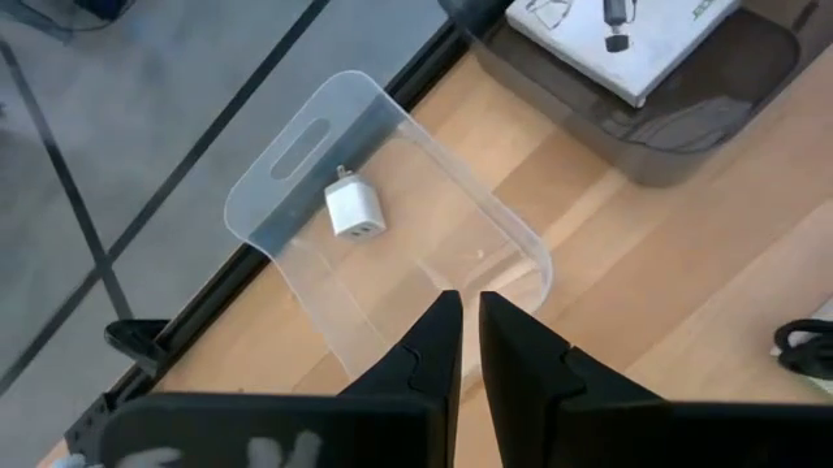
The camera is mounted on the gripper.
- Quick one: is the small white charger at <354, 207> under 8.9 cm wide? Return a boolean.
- true
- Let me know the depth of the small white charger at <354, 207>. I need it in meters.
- about 0.30 m
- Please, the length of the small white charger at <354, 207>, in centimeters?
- about 6 cm
